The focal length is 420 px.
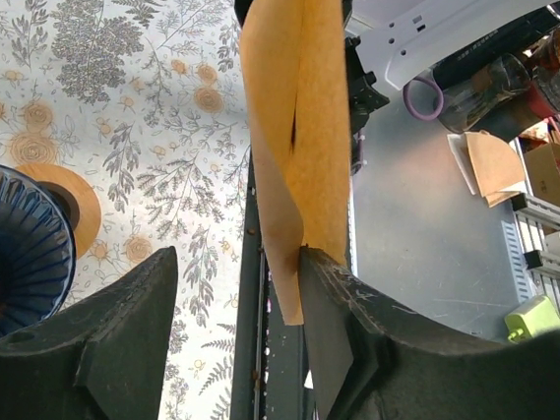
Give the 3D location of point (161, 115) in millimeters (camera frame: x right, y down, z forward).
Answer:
(-140, -112, 489)

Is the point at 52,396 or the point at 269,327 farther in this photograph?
the point at 269,327

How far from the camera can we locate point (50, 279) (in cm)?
21.0

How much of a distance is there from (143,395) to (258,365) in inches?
14.49

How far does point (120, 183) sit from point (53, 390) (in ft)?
1.34

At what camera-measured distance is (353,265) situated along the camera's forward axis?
0.56m

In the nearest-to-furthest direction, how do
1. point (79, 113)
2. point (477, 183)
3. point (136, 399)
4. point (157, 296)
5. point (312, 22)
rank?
point (136, 399), point (157, 296), point (312, 22), point (79, 113), point (477, 183)

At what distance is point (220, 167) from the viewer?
1.665ft

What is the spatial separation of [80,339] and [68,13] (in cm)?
52.6

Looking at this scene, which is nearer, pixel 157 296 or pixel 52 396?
pixel 52 396

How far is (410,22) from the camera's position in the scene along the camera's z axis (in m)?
0.43

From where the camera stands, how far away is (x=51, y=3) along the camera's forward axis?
1.522 ft

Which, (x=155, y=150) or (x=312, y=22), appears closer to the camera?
(x=312, y=22)

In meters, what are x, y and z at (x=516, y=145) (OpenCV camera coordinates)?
(0.494, -0.137, 0.926)

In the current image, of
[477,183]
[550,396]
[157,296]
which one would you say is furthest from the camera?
[477,183]

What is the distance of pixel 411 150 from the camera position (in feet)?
2.35

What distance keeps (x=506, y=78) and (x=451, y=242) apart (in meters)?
0.28

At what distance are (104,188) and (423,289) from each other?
1.459ft

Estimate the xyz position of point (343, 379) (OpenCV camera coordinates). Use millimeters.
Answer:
(12, 33, 83)

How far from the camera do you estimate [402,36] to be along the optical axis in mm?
435

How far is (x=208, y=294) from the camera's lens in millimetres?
440

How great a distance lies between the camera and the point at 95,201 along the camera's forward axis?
0.39 meters

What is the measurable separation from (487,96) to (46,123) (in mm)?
684
